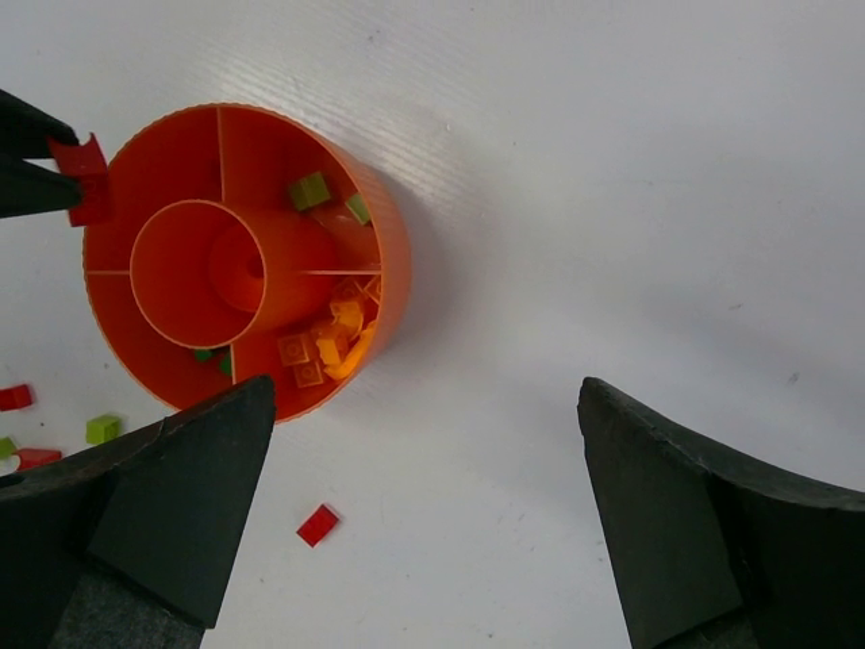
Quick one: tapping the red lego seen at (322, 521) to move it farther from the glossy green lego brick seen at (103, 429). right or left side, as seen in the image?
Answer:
Left.
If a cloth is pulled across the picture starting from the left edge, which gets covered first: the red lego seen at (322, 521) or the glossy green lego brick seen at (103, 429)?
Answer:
The glossy green lego brick.
